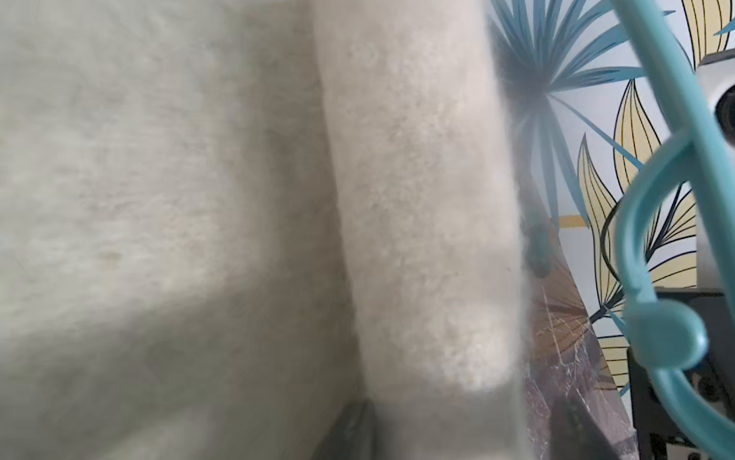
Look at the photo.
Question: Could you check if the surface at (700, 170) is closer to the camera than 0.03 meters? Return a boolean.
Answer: false

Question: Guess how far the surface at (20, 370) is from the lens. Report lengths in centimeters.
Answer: Approximately 9.5 centimeters.

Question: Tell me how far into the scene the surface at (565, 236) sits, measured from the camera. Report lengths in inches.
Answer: It's 23.5 inches away.

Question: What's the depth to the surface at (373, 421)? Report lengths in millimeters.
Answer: It's 100 millimeters away.

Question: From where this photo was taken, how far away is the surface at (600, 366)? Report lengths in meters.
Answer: The depth is 0.493 meters.

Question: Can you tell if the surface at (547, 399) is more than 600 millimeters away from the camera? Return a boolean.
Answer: false

